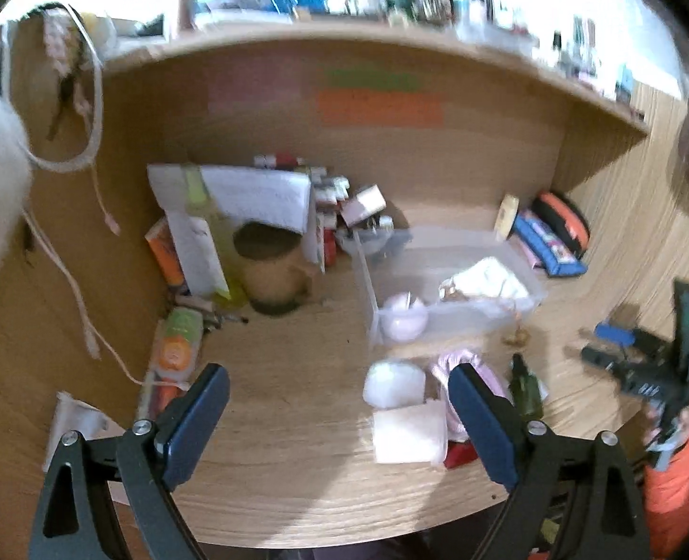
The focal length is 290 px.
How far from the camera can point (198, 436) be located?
73 millimetres

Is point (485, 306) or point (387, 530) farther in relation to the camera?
point (485, 306)

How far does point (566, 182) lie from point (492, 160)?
0.20m

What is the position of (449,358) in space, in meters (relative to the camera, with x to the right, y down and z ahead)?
(0.126, 0.093, 0.325)

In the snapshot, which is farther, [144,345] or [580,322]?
[580,322]

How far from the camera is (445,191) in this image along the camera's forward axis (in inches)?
20.61

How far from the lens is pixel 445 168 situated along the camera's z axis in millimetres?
491

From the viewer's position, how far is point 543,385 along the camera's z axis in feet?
1.01

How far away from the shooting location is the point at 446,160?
18.86 inches

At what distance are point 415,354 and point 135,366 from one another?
1.146 feet

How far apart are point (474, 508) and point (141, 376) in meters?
0.41

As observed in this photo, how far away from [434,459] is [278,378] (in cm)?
19.9

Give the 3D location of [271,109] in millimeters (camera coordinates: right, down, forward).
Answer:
(-110, -260, 381)

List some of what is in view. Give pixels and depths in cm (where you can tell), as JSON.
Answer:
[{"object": "clear plastic bin", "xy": [368, 284]}, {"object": "cork pot", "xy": [268, 270], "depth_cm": 33.7}]

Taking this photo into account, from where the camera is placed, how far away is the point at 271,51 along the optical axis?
1.038ft

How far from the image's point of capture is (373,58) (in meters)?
0.35

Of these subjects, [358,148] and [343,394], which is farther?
[358,148]

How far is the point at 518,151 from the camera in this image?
0.47 metres
